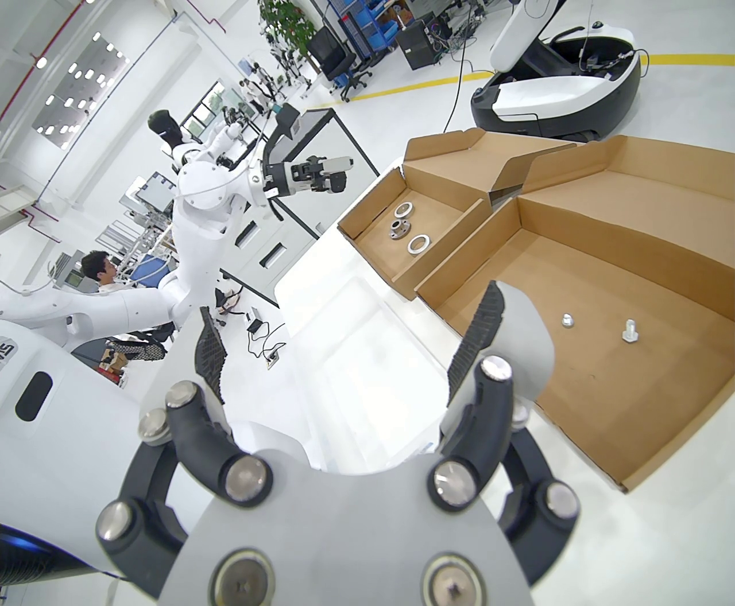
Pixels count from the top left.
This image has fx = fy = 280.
- Along the viewing direction, how far away is the spot at (251, 234)?
- 99.7 centimeters
- Need depth of the spot at (250, 106) from the camera.
- 481.5 centimeters
- Is the gap between the camera and the spot at (91, 160) smaller than 300 centimeters?
- no
- What's the camera depth reading for the spot at (614, 175)?
- 42.3 centimeters
- In this picture, how far from the camera is the spot at (79, 423)?
- 31.7 centimeters
- depth of the spot at (447, 359)
- 41.7 centimeters
